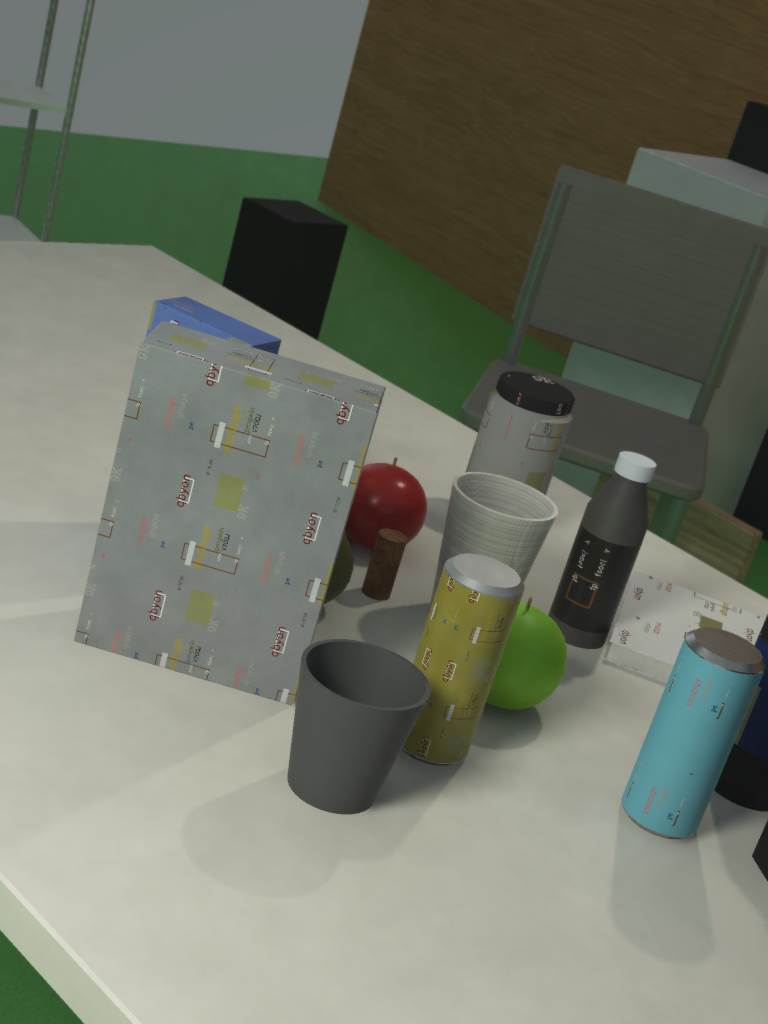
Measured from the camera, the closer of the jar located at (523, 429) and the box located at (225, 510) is the box.
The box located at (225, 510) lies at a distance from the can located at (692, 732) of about 32.7 centimeters.
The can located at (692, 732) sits 95.7 centimeters from the camera.
